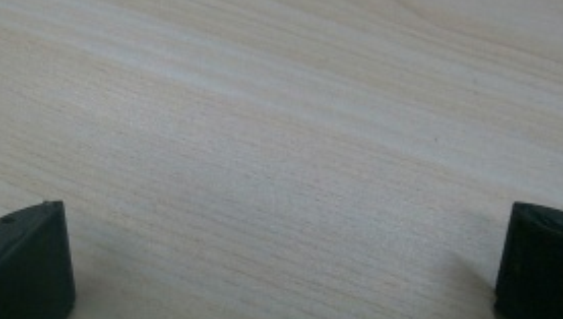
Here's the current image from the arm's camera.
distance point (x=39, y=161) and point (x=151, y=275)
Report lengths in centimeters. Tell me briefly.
Best guess: 4.3 cm.
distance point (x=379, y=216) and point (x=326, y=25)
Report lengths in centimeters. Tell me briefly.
Best guess: 6.4 cm.
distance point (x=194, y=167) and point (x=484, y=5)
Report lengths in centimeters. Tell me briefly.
Best guess: 10.7 cm.
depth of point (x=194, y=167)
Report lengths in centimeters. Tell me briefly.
Looks like 11.0 cm.
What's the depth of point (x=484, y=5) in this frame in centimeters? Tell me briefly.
14.8 cm.
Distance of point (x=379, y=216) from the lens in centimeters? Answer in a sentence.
Its depth is about 10.8 cm.
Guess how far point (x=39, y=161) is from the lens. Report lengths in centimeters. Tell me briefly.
10.8 cm from the camera.
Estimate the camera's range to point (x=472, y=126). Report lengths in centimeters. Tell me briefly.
Roughly 12.3 cm.
